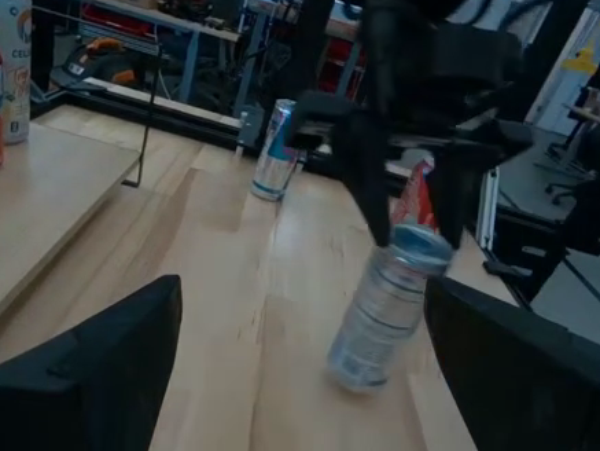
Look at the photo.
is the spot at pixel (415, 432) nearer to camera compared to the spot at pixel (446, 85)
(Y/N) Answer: N.
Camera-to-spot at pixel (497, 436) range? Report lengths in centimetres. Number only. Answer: 8.3
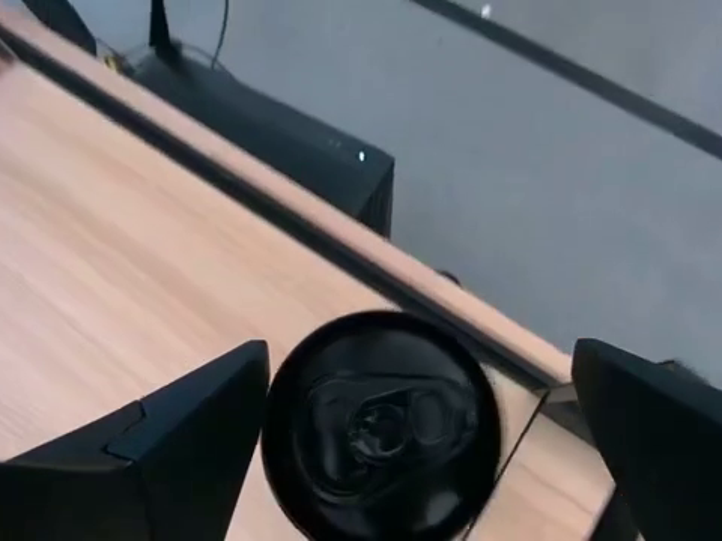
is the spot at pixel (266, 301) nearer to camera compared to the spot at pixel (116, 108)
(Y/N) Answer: Y.
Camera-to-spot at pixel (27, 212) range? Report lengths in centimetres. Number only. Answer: 30.7
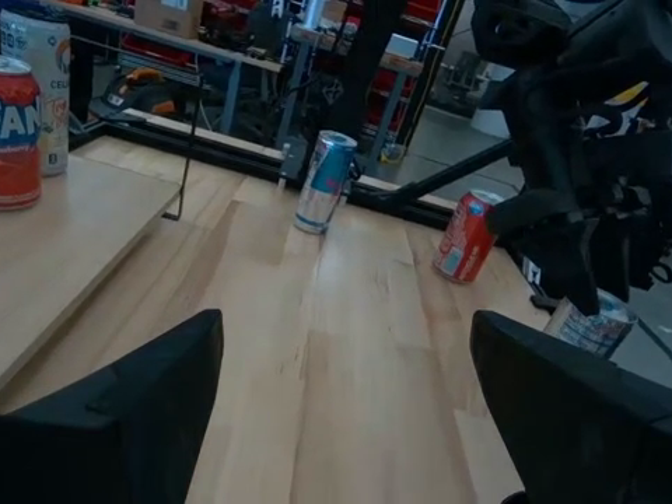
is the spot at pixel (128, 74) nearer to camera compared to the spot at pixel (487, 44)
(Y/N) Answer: N.
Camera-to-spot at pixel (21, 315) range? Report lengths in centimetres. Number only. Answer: 29.7
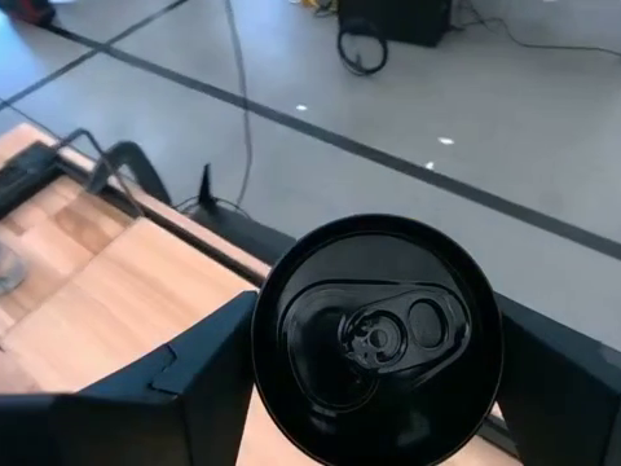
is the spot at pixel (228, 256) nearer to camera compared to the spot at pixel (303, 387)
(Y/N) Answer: N.
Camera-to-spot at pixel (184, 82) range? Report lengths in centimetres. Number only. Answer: 239.5
